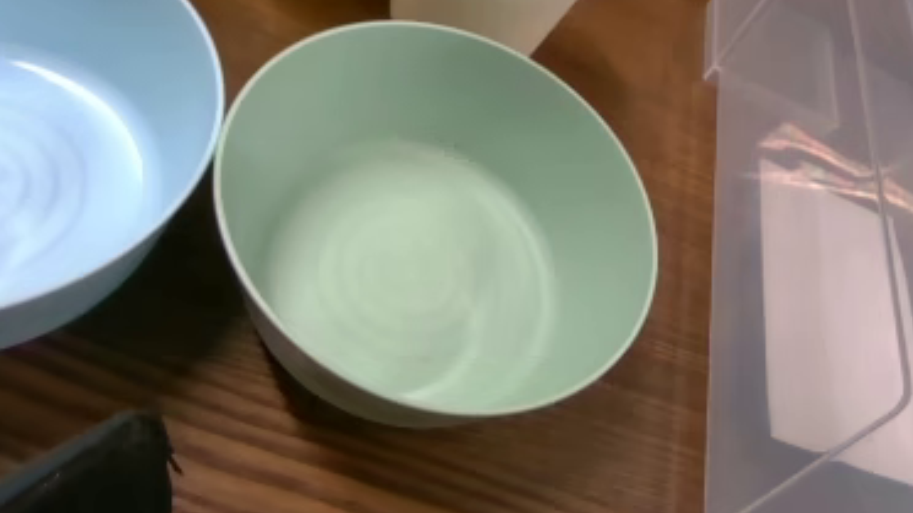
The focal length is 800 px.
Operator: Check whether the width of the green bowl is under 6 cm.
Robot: no
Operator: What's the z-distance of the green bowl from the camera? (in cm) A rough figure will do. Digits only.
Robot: 25
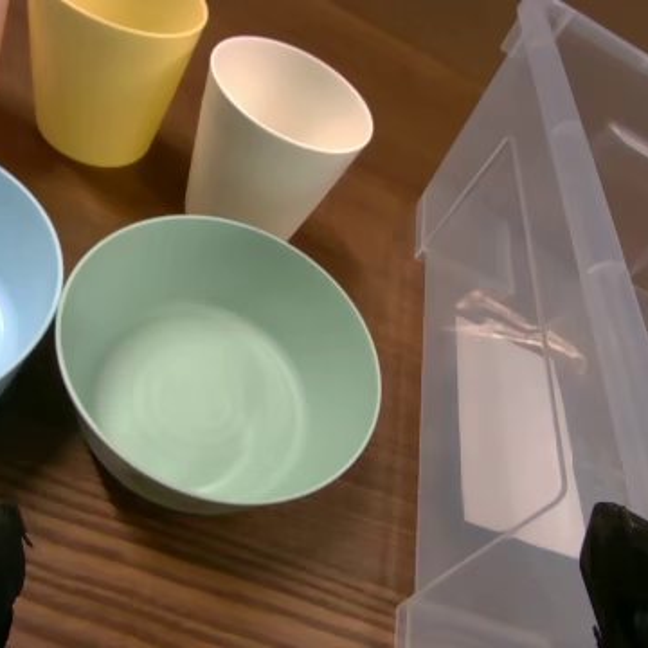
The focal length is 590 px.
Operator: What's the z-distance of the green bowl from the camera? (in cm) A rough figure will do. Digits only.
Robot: 25
